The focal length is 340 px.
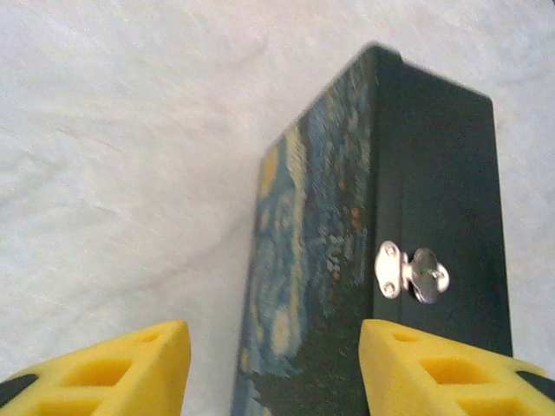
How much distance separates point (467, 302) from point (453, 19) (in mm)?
495

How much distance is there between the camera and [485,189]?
0.587 ft

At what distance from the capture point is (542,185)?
18.59 inches

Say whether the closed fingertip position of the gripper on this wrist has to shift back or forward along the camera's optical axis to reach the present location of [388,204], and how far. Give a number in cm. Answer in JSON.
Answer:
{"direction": "forward", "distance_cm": 6.0}

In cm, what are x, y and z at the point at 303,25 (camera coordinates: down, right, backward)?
(-21.3, 3.5, -39.2)

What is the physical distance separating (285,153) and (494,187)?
0.476 ft

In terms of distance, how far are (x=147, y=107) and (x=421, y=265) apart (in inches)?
10.53

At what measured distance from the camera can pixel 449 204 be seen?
6.56 inches

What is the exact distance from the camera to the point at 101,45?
1.012 ft

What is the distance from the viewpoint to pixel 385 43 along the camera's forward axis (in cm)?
43.1

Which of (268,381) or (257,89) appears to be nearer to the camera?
(268,381)

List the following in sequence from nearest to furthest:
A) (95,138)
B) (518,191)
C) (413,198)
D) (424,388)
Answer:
(424,388) → (413,198) → (95,138) → (518,191)

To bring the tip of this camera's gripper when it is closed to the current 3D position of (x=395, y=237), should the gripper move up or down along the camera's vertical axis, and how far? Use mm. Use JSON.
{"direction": "up", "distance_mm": 23}

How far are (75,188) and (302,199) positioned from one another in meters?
0.187

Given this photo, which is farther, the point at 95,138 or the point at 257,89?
the point at 257,89

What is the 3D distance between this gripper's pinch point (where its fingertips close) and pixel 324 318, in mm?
81

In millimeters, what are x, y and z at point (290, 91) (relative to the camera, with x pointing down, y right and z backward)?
(-127, 20, -366)

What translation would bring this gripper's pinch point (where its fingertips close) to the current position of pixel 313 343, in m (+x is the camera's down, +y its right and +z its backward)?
(0.033, 0.020, -0.080)

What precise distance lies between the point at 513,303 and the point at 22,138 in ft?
1.759

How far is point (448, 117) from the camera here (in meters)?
0.181

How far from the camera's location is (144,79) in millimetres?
315

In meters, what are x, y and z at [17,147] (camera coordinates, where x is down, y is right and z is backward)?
(-0.049, -0.202, -0.267)

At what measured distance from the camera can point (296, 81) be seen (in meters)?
0.371

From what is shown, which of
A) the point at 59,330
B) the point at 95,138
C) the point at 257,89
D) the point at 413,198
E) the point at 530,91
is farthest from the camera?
the point at 530,91

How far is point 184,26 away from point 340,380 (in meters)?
0.345

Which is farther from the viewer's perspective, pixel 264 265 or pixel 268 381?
pixel 264 265

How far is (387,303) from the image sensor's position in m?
0.140
